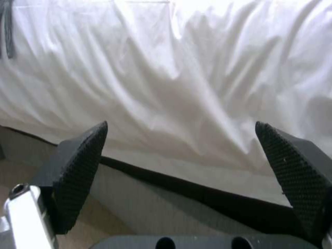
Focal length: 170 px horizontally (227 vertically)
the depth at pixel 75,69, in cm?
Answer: 35.3 centimetres.
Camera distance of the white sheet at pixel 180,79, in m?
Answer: About 0.292 metres from the camera.
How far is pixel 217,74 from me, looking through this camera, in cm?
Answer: Approximately 27.8 centimetres.
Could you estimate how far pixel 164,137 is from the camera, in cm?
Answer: About 32.1 centimetres from the camera.
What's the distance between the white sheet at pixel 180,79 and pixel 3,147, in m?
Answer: 0.946 metres or so.
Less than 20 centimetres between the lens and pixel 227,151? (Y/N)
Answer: N.
